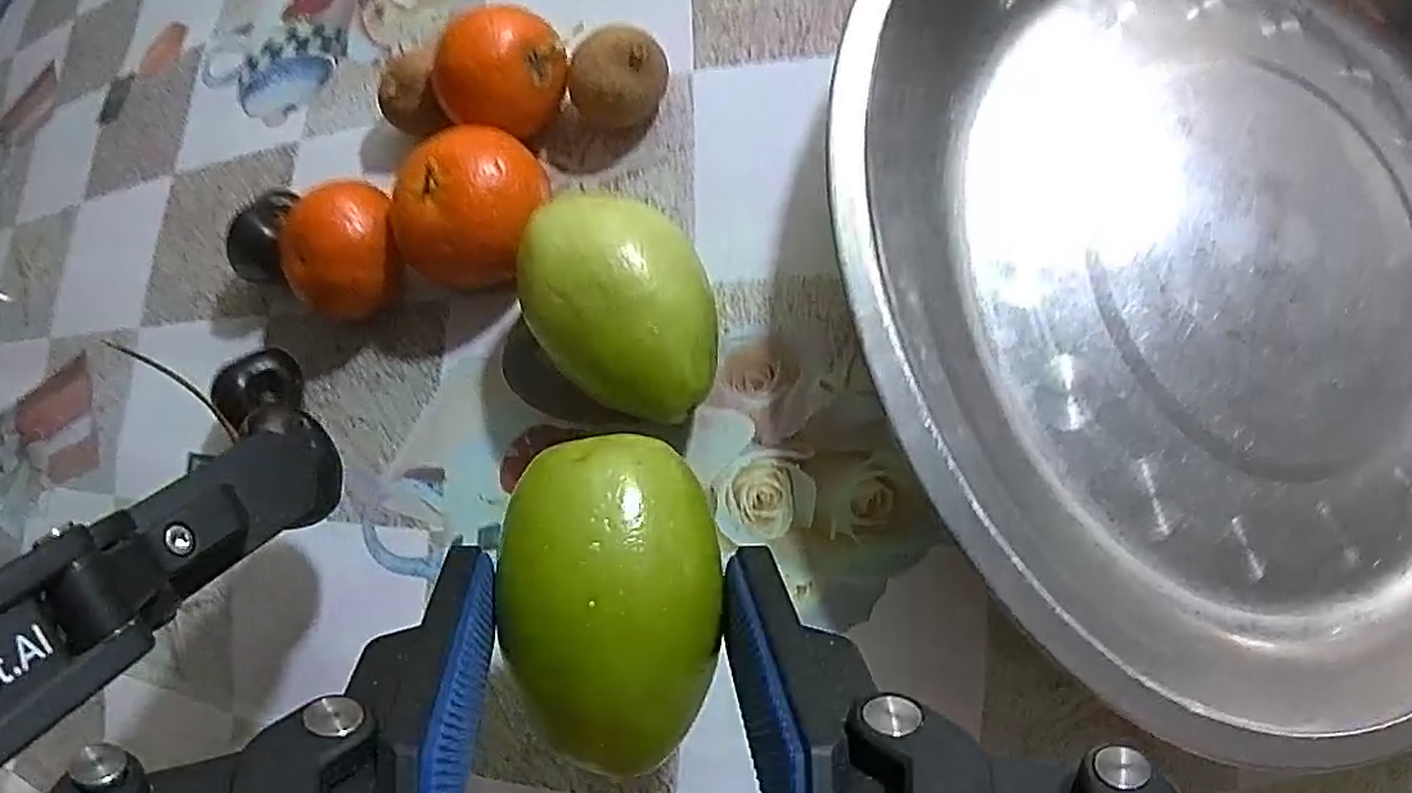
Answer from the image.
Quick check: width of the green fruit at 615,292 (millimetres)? 40mm
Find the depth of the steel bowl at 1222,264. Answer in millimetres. 144mm
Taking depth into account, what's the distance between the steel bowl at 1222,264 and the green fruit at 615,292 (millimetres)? 146mm
